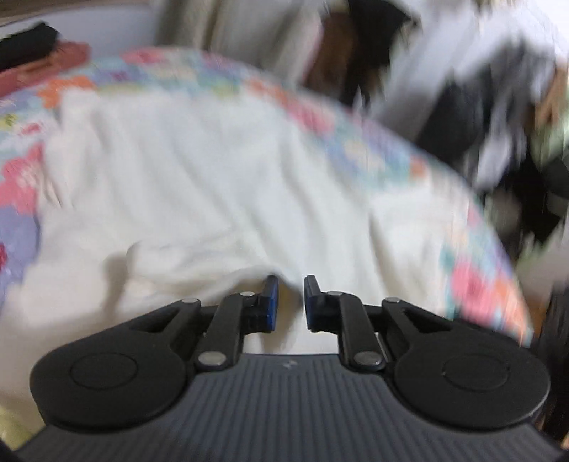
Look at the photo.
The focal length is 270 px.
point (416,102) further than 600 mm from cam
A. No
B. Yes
B.
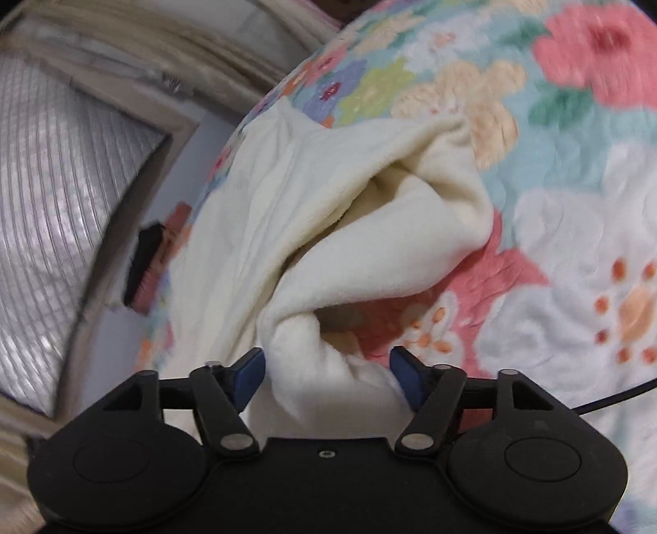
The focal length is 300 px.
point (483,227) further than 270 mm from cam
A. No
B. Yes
A.
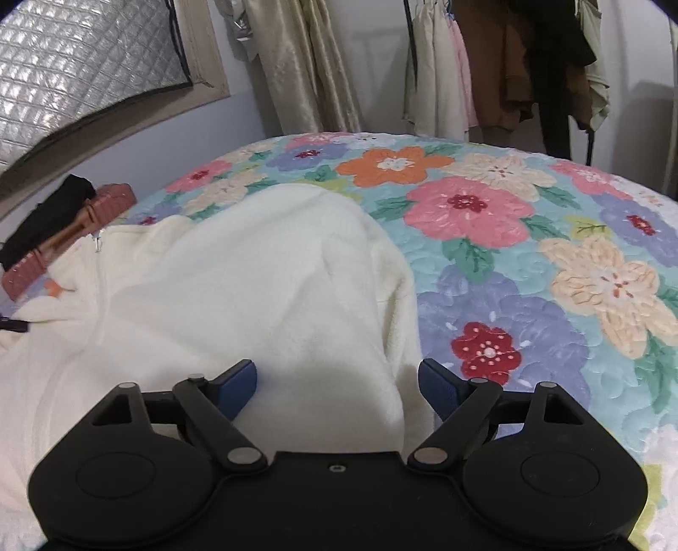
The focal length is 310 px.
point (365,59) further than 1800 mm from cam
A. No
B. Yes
A.
